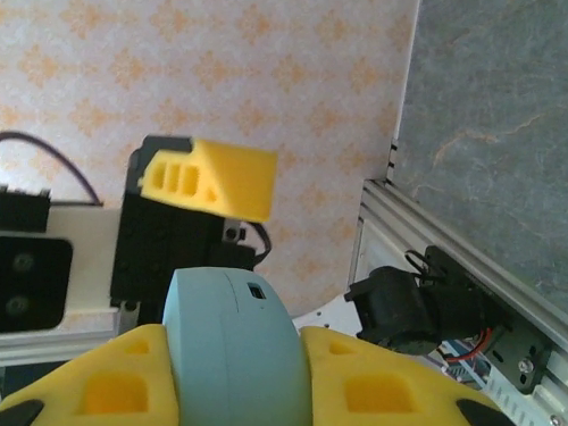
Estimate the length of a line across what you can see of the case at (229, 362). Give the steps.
True size ≈ 2.4 cm
Opposite edges: (172, 362), (307, 362)
Size in pixels = 307 - 172 = 135 px
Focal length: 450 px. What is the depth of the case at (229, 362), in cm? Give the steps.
Distance = focal length · true size / size in pixels = 450 · 2.4 / 135 = 8.0 cm
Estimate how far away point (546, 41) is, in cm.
41.6
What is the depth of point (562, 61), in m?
0.40
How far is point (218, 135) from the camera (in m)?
0.72
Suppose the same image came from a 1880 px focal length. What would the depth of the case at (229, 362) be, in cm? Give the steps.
Distance = focal length · true size / size in pixels = 1880 · 2.4 / 135 = 33.4 cm
